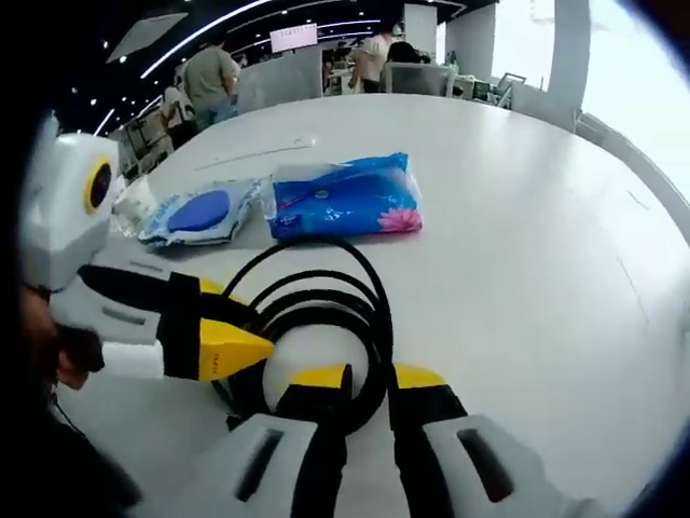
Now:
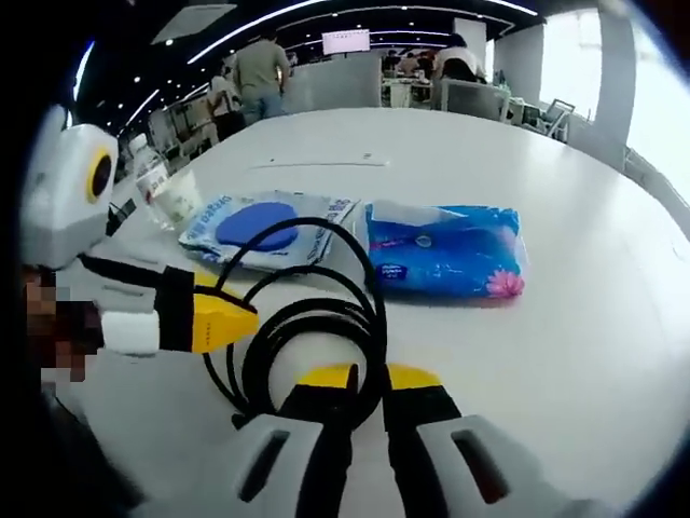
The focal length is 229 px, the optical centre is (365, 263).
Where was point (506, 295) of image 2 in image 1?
[401, 227]
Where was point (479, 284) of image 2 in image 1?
[372, 221]
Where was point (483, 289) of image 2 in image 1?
[376, 225]
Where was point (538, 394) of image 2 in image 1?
[454, 321]
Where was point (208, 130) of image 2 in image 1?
[164, 143]
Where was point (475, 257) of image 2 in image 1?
[369, 199]
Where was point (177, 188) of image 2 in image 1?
[135, 194]
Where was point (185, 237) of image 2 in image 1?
[144, 234]
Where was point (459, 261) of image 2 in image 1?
[352, 204]
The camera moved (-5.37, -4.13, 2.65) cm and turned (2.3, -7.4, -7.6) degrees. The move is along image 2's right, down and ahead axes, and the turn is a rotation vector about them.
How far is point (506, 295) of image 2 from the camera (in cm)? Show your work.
In image 1: (401, 227)
Lens distortion: too large to triangulate
Depth by eye ≈ 16.0 cm
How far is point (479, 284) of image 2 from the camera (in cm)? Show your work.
In image 1: (372, 221)
Lens distortion: too large to triangulate
Depth by eye ≈ 16.2 cm
